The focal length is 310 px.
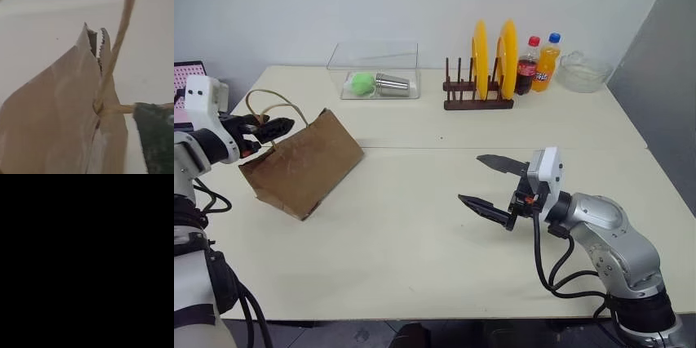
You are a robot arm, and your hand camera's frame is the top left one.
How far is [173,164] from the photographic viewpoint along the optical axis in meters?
0.083

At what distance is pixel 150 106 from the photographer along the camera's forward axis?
10.3cm

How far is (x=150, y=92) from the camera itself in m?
0.323

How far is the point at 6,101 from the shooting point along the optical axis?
26.4 centimetres

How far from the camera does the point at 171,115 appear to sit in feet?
0.302

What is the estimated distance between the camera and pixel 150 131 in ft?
0.316

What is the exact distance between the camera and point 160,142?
0.297 feet
